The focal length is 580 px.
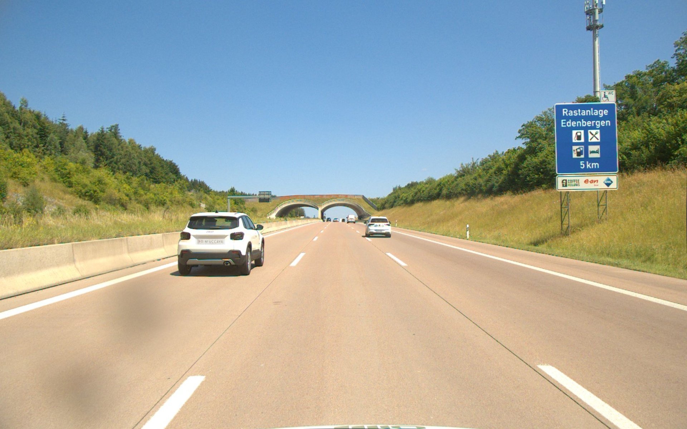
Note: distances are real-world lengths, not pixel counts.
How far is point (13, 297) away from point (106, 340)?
4595 mm

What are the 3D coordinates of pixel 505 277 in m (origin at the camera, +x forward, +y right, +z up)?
(14.51, 3.94, -1.59)

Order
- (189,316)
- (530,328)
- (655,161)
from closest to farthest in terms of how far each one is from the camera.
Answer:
(530,328) → (189,316) → (655,161)

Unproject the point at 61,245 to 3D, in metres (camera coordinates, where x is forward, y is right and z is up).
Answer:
(13.03, -6.49, -0.73)

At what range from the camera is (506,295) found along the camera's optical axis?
11229mm

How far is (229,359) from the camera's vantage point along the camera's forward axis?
6188 millimetres

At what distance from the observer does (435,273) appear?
1539 cm

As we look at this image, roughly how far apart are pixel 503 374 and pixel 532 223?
3556 centimetres

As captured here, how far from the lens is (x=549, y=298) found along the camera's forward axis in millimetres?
10927

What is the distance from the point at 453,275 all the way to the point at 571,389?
975 cm

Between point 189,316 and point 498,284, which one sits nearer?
point 189,316

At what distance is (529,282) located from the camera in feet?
44.3

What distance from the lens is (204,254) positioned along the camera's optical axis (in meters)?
12.0

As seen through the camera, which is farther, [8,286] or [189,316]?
[8,286]

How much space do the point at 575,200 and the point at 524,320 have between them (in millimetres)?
30368

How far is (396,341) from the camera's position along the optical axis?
700 cm

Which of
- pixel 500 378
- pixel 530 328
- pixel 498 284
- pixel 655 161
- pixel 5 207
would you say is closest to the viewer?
pixel 500 378

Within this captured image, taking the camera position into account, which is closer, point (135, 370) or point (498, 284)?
point (135, 370)

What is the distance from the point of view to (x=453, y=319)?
866 cm

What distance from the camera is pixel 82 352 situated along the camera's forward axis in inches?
254

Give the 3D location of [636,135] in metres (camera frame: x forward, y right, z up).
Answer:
(38.07, 18.90, 4.74)

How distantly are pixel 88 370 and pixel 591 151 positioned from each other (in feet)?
91.1

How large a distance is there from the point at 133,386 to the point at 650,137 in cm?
3912
